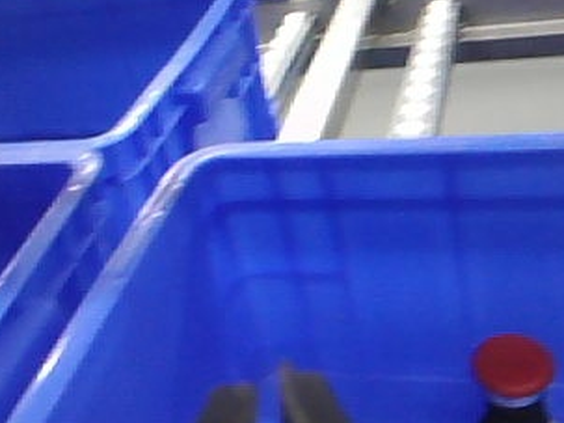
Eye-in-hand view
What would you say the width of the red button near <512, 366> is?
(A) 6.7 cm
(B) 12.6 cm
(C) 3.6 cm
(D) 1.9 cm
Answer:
C
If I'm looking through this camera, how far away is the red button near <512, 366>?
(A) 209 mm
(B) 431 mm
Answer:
B
